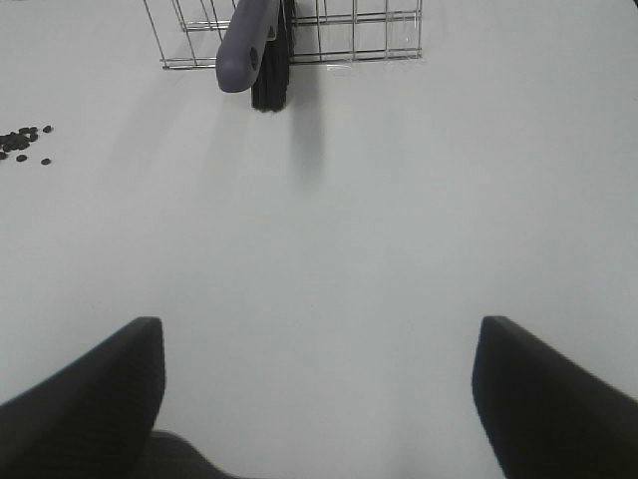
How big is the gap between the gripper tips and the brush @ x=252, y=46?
11.5 inches
